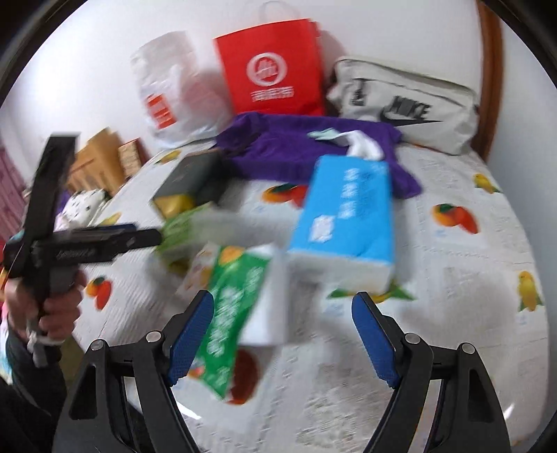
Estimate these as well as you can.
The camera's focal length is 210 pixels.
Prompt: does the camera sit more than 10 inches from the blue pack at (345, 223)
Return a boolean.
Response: false

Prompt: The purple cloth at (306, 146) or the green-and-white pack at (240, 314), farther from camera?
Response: purple cloth

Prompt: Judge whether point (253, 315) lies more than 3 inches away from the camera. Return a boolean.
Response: true

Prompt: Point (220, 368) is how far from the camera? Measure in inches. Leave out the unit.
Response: 5.4

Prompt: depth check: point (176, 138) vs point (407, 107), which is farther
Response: point (176, 138)

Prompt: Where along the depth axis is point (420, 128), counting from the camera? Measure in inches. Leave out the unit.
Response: 13.1

